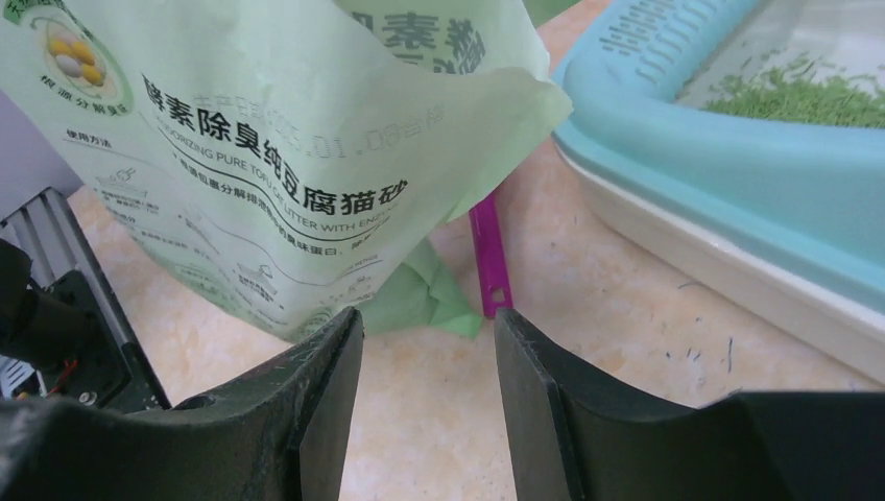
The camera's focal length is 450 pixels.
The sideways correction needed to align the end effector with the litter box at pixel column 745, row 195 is 6 inches to the right.
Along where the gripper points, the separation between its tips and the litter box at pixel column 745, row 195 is 4 inches.
